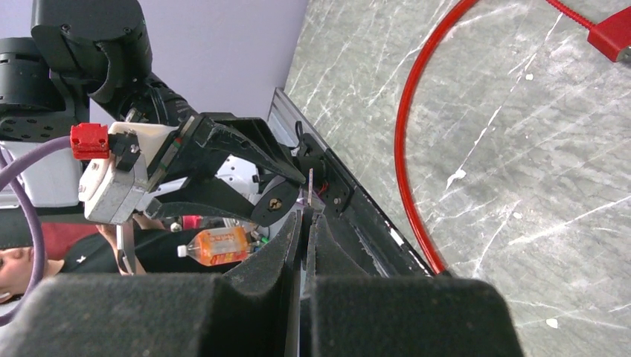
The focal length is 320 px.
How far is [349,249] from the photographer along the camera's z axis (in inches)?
22.61

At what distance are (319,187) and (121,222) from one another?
0.438m

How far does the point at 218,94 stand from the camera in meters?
0.764

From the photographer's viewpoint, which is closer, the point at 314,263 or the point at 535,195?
the point at 314,263

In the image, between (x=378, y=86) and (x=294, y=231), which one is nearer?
(x=294, y=231)

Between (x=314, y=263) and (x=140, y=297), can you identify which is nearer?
(x=140, y=297)

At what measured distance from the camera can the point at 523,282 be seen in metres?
0.333

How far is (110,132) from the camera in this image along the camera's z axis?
213 mm

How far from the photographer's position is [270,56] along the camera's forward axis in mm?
757

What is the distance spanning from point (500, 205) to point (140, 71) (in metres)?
0.377

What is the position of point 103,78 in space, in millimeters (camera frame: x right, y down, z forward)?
(-176, -79, 258)

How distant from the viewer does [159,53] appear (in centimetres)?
65.6

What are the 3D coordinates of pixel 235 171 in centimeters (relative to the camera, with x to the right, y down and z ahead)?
(-14.0, -0.9, 52.7)

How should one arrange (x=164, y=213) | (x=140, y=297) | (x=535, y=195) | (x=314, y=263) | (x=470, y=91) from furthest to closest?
(x=470, y=91) → (x=535, y=195) → (x=164, y=213) → (x=314, y=263) → (x=140, y=297)

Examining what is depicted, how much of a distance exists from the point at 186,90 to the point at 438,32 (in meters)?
0.554

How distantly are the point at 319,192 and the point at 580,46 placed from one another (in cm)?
45.0

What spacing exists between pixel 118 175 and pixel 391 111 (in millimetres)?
385

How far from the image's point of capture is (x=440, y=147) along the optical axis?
0.417 m

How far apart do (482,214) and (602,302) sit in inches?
5.03

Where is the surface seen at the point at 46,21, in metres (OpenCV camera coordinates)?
(-0.182, -0.103, 0.211)

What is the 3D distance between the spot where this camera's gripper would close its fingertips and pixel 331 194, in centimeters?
46.8

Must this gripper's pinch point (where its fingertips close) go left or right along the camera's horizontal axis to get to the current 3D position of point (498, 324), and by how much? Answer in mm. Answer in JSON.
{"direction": "right", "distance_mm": 23}

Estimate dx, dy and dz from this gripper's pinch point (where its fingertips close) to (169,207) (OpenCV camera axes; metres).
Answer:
(-0.125, 0.007, 0.127)

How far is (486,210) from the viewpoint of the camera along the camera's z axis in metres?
0.366

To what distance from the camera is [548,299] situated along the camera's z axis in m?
0.314

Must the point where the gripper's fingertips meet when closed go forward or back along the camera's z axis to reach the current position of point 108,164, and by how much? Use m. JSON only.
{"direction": "forward", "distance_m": 0.055}

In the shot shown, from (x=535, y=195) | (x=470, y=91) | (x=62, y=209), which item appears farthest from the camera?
(x=62, y=209)
